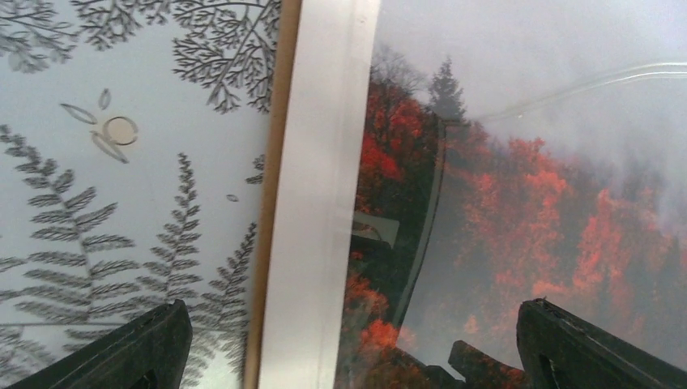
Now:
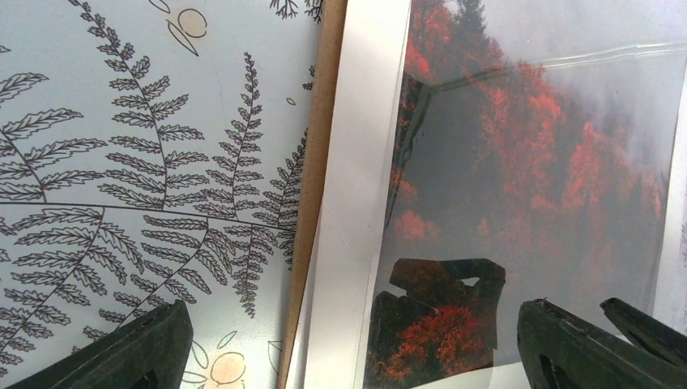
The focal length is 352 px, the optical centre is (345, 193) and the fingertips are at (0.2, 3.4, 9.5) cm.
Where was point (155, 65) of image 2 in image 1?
[79, 177]
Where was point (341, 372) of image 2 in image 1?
out of view
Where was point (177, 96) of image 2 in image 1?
[104, 205]
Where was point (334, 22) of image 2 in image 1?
[278, 120]
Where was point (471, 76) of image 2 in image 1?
[449, 166]
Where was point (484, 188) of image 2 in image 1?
[471, 283]
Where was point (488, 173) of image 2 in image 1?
[476, 265]
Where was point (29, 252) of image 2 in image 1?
out of view
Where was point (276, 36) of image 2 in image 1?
[215, 132]
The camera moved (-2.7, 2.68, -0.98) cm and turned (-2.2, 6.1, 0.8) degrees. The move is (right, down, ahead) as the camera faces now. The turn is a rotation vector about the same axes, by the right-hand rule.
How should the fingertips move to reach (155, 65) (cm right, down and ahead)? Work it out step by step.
Same point in image 1: (79, 177)
Lens distortion: small
Without the rotation = (79, 177) rotated by (2.2, -6.1, -0.8) degrees = (14, 166)
Disparity in x = 14 - 155 = -141 px
Pixels from centre = 14 - 345 = -331 px
Depth = (focal length * move right - pixels from centre * move ahead) / disparity = (352 * (-2.7) - (-331) * (-0.98)) / (-141) = (-950.4 - 324.38) / (-141) = -1274.78 / (-141) = 9.0 cm
Right of the camera = (x - centre x) * depth / focal length = (155 - 345) * 9.0 / 352 = -4.9 cm
Down from the camera = (y - centre y) * depth / focal length = (65 - 193) * 9.0 / 352 = -3.3 cm
Offset = (right, down, depth) - fingertips = (-4.9, -3.3, 9.0) - (0.2, 3.4, 9.5) = (-5.1, -6.7, -0.5) cm
Between the fingers? no
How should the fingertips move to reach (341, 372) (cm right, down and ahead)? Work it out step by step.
Same point in image 1: out of view, so can't triangulate
Estimated depth: about 12.4 cm
Right of the camera = (x - centre x) * depth / focal length = (341 - 345) * 12.4 / 352 = -0.1 cm
Down from the camera = (y - centre y) * depth / focal length = (372 - 193) * 12.4 / 352 = 6.3 cm
Offset = (right, down, depth) - fingertips = (-0.1, 6.3, 12.4) - (0.2, 3.4, 9.5) = (-0.3, 2.9, 2.9) cm
Between the fingers? no
